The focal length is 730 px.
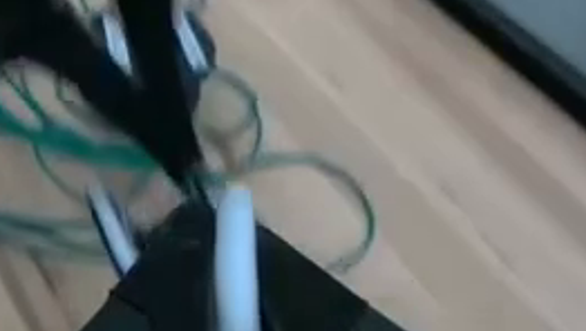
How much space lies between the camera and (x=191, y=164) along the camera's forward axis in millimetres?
241

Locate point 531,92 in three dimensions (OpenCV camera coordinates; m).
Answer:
(0.149, -0.048, 0.502)

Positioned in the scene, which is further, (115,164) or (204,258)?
(115,164)

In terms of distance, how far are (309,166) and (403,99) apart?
0.092m

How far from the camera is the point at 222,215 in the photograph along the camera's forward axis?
3.94 inches

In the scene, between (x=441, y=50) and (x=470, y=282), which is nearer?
(x=470, y=282)

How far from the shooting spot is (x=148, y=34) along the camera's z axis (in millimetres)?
211

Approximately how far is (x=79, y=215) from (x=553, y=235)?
9.89 inches

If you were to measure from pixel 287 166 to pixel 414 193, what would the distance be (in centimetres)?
7.1

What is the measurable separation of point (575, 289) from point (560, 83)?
0.486ft

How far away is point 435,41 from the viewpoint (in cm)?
51.1

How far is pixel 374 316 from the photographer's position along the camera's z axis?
0.250 ft

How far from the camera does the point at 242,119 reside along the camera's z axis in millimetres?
406

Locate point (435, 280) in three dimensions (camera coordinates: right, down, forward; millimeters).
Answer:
(66, 55, 376)

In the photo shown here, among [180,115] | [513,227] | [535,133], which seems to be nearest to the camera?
[180,115]

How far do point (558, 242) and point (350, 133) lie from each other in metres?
0.121

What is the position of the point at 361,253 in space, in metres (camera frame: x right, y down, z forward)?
(0.031, 0.043, 0.372)

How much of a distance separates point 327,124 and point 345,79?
0.146 ft

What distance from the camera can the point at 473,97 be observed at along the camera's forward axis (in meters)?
0.481

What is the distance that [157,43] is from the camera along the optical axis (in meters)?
0.213

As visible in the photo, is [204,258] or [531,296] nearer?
[204,258]

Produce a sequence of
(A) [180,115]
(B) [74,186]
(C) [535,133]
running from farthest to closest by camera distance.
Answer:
(C) [535,133] → (B) [74,186] → (A) [180,115]

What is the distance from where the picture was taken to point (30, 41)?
0.632 ft
